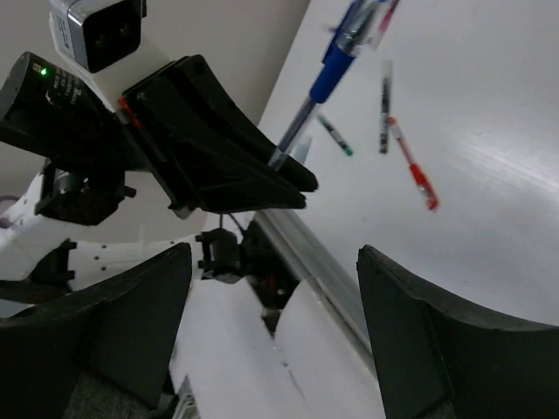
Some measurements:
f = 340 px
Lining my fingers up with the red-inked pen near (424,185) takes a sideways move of 18 cm to the right.
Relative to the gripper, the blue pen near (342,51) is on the right.
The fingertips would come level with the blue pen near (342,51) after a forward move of 6 cm.
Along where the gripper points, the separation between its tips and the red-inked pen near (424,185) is 22 cm.
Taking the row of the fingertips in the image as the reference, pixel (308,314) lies below it.
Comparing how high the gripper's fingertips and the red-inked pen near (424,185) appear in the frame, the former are lower.
